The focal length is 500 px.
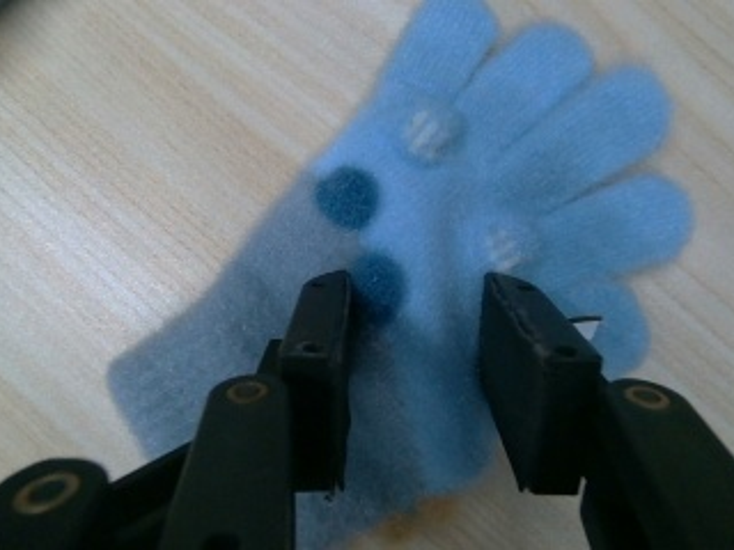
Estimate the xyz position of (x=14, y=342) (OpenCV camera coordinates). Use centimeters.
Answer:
(-7.9, 1.5, 11.1)

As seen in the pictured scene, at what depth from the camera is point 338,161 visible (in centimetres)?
8.6

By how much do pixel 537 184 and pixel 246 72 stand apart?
0.070 m

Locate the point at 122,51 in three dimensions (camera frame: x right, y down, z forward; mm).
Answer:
(-56, -52, 114)

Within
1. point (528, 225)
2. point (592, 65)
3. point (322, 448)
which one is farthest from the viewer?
point (592, 65)

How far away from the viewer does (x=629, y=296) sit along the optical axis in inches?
3.53

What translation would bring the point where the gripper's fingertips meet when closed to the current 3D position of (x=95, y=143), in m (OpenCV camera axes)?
(-0.071, -0.037, 0.001)

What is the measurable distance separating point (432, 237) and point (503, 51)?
0.052 m

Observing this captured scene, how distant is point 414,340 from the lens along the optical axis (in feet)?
0.277

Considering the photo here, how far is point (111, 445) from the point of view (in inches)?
4.16

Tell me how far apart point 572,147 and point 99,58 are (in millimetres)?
105

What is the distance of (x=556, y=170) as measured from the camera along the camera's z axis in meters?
0.087

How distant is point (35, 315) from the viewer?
0.366 feet

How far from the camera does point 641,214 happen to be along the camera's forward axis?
89 mm

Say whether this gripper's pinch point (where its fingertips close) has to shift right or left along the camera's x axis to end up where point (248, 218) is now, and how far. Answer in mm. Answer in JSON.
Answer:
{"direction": "left", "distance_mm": 35}

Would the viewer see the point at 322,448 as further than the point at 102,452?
No

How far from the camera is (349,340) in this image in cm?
8.2

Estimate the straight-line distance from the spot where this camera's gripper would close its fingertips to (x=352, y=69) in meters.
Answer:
0.054

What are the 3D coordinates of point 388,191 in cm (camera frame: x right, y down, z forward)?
(0.4, -1.4, 8.5)

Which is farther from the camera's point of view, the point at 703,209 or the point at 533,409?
the point at 703,209

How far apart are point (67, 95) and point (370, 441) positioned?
0.103 metres

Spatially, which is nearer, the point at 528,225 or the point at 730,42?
the point at 528,225

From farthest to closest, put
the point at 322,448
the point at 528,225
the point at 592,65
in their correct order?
the point at 592,65
the point at 528,225
the point at 322,448

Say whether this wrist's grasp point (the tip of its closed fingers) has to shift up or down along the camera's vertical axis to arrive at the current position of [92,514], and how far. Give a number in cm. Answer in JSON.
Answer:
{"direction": "down", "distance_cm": 1.7}

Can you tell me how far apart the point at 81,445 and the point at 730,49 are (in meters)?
0.170

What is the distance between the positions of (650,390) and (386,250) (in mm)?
43

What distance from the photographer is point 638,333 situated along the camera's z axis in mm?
95
